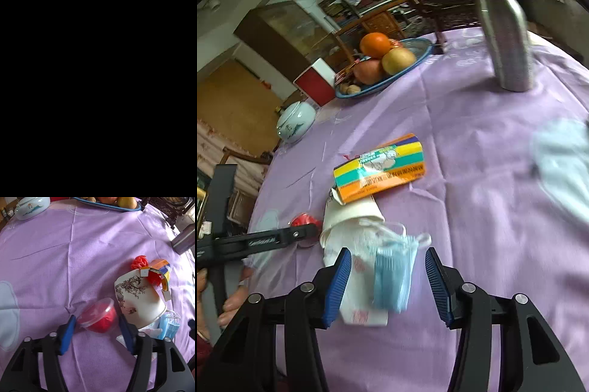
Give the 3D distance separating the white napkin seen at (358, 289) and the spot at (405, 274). 7.2 centimetres.
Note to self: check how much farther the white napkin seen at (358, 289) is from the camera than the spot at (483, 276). 4.5 centimetres.
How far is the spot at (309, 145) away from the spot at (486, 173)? 41.3 centimetres.
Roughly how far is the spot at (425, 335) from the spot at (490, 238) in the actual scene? 11.0 centimetres.
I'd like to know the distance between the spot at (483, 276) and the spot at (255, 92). 277.8 centimetres.
